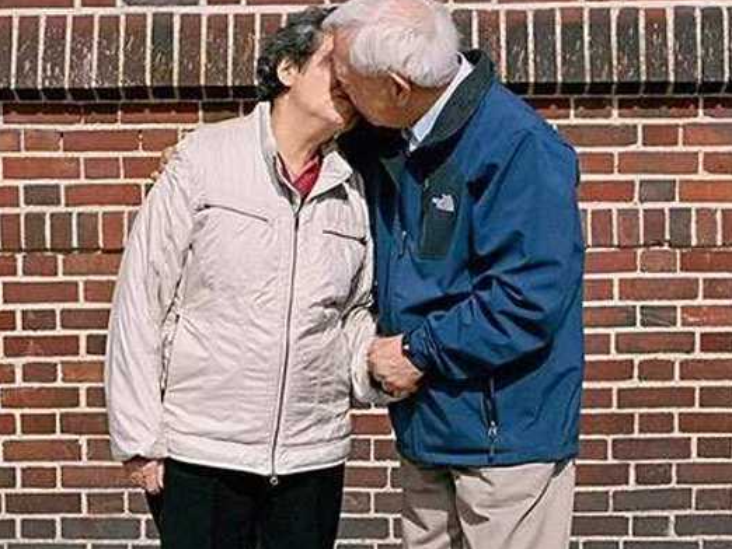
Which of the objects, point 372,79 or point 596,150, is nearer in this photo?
point 372,79

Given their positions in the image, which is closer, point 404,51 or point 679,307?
point 404,51

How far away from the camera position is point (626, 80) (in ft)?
20.0

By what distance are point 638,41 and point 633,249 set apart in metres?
0.58

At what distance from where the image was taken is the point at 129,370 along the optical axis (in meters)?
4.48

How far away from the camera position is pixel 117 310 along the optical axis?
14.8ft

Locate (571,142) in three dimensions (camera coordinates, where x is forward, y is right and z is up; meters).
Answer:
(6.19, 0.57, 0.37)

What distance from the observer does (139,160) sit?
622cm

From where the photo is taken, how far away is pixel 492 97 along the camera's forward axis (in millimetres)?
4382

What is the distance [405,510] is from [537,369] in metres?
0.46

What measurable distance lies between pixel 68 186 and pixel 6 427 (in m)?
0.71

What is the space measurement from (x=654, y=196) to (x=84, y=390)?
1.70m

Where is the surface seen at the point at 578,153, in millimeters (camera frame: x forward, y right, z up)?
(6213, 597, 340)

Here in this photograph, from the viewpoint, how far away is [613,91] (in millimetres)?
6164

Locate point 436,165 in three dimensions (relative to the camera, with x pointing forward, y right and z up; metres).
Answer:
(4.38, 0.14, 0.22)

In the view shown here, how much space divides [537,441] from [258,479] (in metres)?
0.60

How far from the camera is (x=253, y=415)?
14.7ft

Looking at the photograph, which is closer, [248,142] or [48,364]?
[248,142]

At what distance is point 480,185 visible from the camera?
14.1 ft

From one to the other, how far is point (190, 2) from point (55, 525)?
1541mm

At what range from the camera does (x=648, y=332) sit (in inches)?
245
